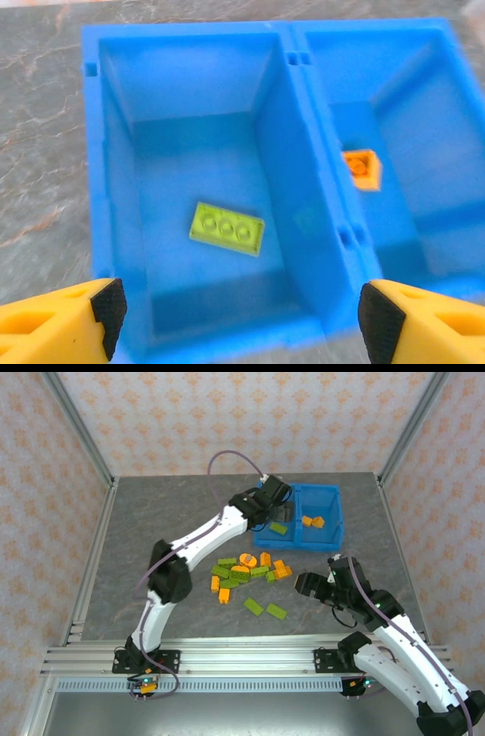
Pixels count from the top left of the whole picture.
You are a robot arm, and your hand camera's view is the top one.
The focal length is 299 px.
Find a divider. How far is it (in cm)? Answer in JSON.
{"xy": [314, 151], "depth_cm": 20.0}
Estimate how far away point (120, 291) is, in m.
0.092
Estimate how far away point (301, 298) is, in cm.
24.7
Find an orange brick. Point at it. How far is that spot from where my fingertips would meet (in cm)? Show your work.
Where the fingertips would meet: pixel (242, 293), depth ≈ 9.4 cm
Orange brick: pixel (363, 168), depth ≈ 30.6 cm
Ahead = object depth - fingertip depth = 30.6 - 9.4 = 21.2 cm
Right of the fingertips ≈ 12.7 cm
Down from the fingertips ≈ -5.0 cm
Straight-line distance = √(ahead² + right² + down²) = √(21.2² + 12.7² + (-5.0)²) = 25.2 cm
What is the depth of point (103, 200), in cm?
16.9
